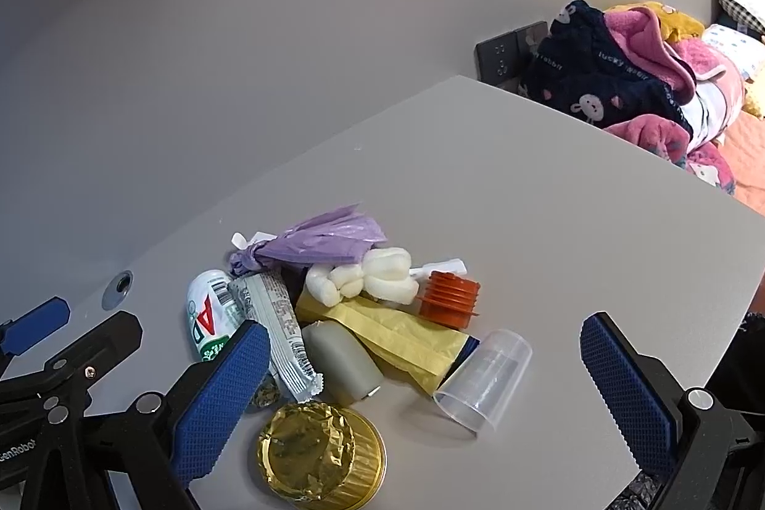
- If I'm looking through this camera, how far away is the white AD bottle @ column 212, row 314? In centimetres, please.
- Its depth is about 26.6 centimetres.
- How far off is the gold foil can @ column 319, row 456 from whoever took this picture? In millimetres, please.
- Roughly 175 millimetres from the viewpoint.
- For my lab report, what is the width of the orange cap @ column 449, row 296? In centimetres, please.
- My estimate is 3.7 centimetres.
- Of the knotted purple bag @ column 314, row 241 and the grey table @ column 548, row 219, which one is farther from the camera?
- The grey table lies farther out.
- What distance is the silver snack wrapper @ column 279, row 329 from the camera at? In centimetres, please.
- Depth: 22.5 centimetres.
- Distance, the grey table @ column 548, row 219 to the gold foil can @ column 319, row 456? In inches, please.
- The distance is about 10.1 inches.
